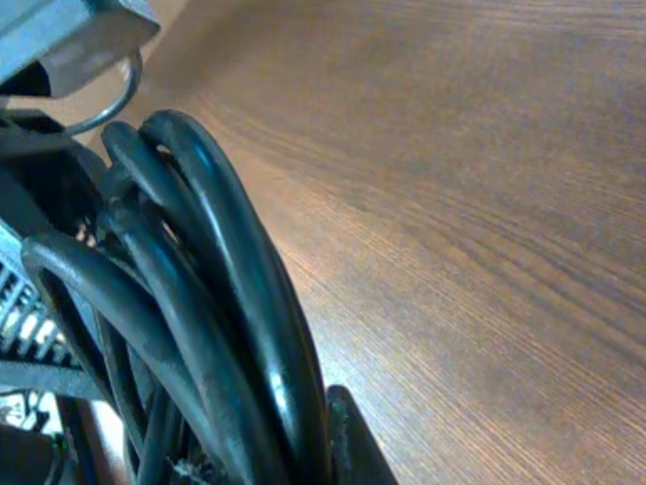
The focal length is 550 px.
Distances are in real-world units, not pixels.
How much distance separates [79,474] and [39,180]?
0.373m

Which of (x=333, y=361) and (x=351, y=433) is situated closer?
(x=351, y=433)

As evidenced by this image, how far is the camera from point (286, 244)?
1.489 ft

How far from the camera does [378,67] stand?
0.481 m

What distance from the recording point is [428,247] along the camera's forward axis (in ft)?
1.174

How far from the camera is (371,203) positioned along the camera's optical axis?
410mm

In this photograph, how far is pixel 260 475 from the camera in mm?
64

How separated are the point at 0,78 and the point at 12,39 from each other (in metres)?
0.011

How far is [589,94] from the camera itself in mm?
332

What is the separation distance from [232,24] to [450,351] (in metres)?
0.598

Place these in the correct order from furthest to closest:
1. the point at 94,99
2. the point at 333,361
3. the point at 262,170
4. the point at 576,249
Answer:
1. the point at 94,99
2. the point at 262,170
3. the point at 333,361
4. the point at 576,249

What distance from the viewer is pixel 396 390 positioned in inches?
12.85

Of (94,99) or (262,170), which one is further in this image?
(94,99)

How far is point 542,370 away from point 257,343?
24.6cm

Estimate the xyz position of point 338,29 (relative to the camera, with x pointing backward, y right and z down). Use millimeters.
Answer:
(-554, 15, -219)

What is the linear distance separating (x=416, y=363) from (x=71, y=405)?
38.4cm

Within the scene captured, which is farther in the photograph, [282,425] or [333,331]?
[333,331]

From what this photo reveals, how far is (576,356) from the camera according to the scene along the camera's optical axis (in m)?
0.272

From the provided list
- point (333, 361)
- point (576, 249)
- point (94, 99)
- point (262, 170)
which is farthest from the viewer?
point (94, 99)

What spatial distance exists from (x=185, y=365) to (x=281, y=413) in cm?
1.5

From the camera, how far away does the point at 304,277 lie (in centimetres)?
42.0

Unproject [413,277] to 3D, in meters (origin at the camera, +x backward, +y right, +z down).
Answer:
(-0.356, 0.058, 0.023)

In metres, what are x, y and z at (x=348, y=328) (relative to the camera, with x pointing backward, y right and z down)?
(-0.371, 0.016, 0.058)
